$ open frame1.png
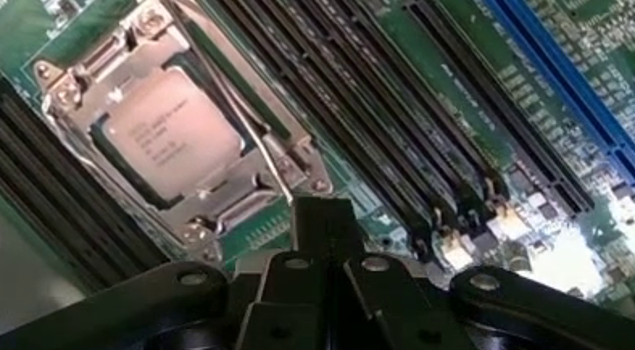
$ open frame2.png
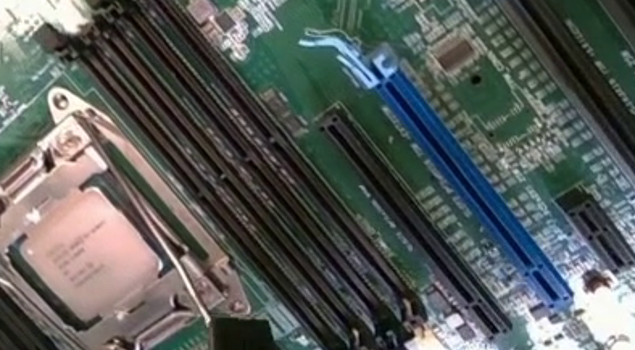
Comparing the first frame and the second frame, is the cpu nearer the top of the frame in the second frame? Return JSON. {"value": "no"}
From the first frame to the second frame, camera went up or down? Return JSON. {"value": "up"}
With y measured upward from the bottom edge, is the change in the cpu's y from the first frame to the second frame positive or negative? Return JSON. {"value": "negative"}
